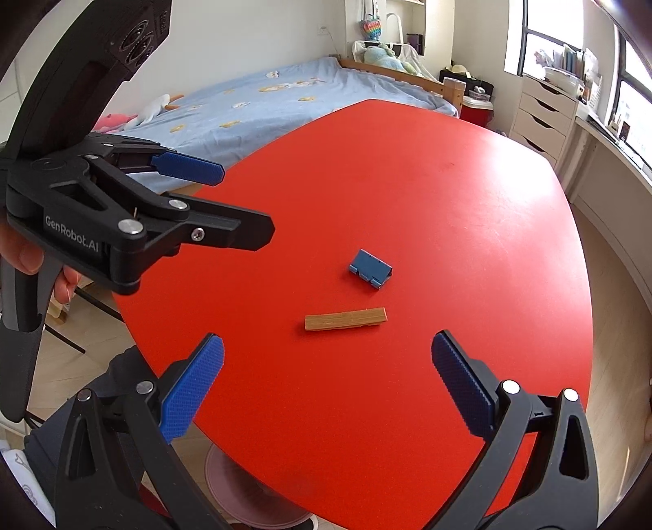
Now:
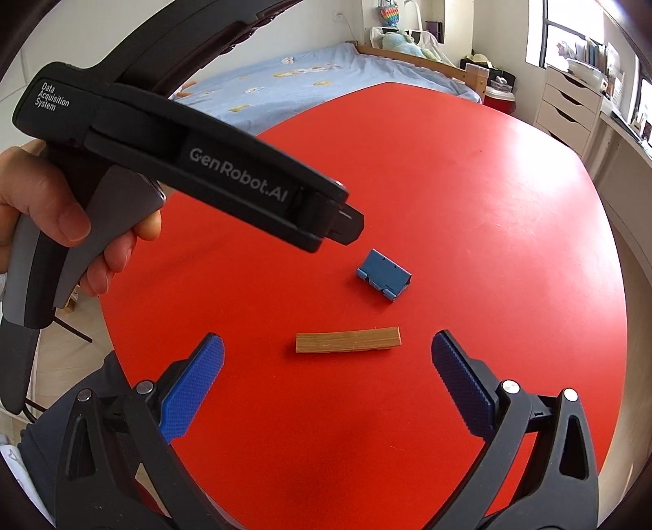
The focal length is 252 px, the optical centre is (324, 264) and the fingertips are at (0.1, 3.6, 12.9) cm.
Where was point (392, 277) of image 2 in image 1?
[377, 270]
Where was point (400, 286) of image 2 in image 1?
[384, 277]
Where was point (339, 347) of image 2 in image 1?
[339, 324]
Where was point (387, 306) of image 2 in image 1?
[374, 292]
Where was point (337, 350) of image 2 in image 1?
[337, 326]
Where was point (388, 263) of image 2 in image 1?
[374, 259]
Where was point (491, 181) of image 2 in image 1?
[461, 190]
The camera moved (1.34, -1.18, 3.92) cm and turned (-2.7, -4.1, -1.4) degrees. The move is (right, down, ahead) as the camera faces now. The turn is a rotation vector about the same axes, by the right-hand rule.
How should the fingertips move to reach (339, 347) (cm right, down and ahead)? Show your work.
Match in image 1: (339, 324)
Lens distortion: small
With the camera's turn undone = (339, 324) rotated by (2.7, 4.1, 1.4) degrees = (356, 312)
Parallax in y = 312 - 347 = -35 px
Pixels from centre = 312 - 264 = 48 px
Depth = (focal length * move down - pixels from centre * move ahead) / parallax = (252 * (-1.18) - 48 * 3.92) / (-35) = (-297.36 - 188.16) / (-35) = -485.52 / (-35) = 13.9 cm
Right of the camera ≈ 0.8 cm
Down from the camera ≈ 4.8 cm
Offset = (right, down, depth) - fingertips = (0.8, 4.8, 13.9) - (0.1, 3.6, 12.9) = (0.7, 1.2, 1.0) cm
Between the fingers? maybe
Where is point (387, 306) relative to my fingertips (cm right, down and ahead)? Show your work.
Match in image 1: (374, 292)
Lens distortion: small
With the camera's turn undone = (374, 292) rotated by (2.7, 4.1, 1.4) degrees = (392, 282)
Parallax in y = 282 - 306 = -24 px
Pixels from centre = 282 - 264 = 18 px
Depth = (focal length * move down - pixels from centre * move ahead) / parallax = (252 * (-1.18) - 18 * 3.92) / (-24) = (-297.36 - 70.56) / (-24) = -367.92 / (-24) = 15.3 cm
Right of the camera = (x - centre x) * depth / focal length = (387 - 324) * 15.3 / 252 = 3.8 cm
Down from the camera = (y - centre y) * depth / focal length = (306 - 264) * 15.3 / 252 = 2.6 cm
Offset = (right, down, depth) - fingertips = (3.8, 2.6, 15.3) - (0.1, 3.6, 12.9) = (3.7, -1.0, 2.4) cm
Between the fingers? no
